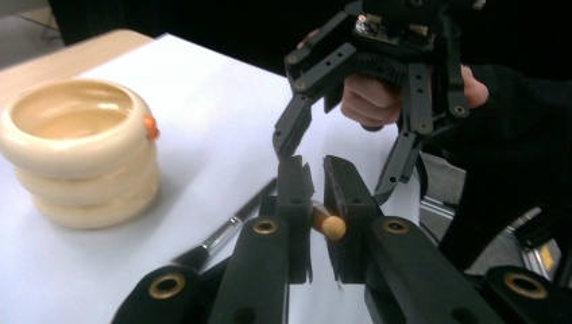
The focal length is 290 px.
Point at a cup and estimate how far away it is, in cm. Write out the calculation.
Position in the image: (109, 184)
Opposite edges: (80, 80), (80, 227)
Size in the image = 227 − 80 = 147 px
True size ≈ 12.5 cm
Distance = focal length × true size ÷ size in the image = 290 × 12.5 ÷ 147 = 24.7 cm
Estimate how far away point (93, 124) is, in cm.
27.3
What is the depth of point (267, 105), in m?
0.456
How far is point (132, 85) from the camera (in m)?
0.421
